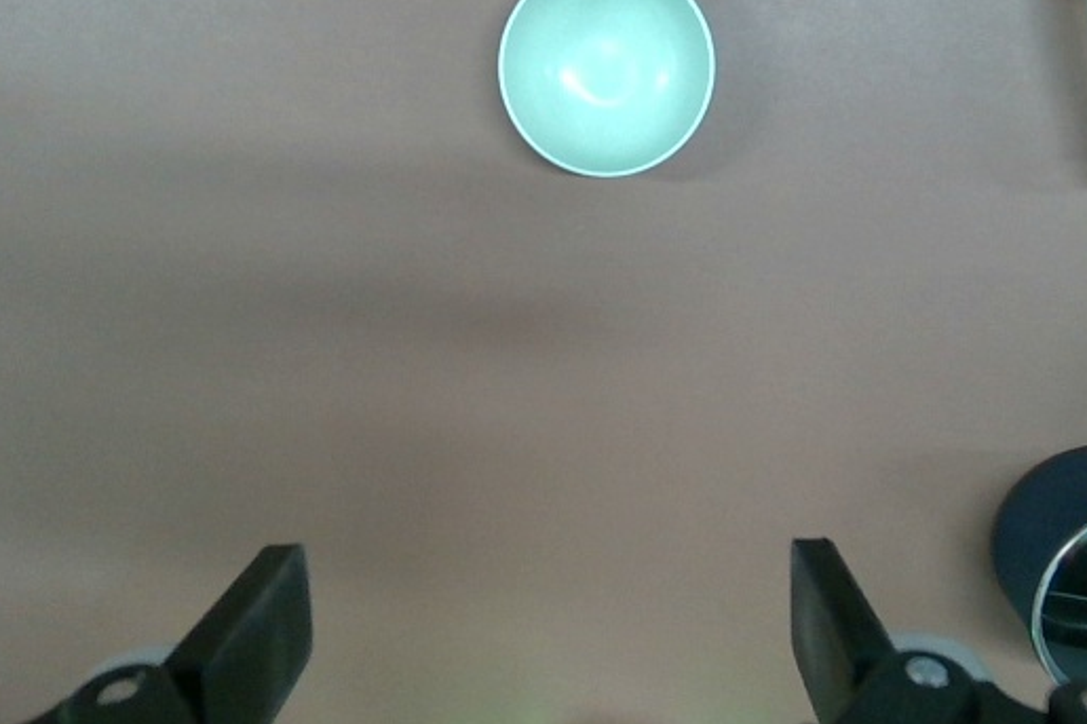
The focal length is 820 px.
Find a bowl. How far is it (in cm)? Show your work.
Pixel: (608, 49)
Endpoints: (499, 66), (714, 66)
Size in pixels = 714 - 499 = 215 px
Physical size ≈ 14.0 cm
Depth = focal length × physical size / size in pixels = 820 × 14.0 / 215 = 53.4 cm
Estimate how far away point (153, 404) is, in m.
0.650
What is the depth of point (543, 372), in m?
0.617
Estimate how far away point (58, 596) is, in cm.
70.0
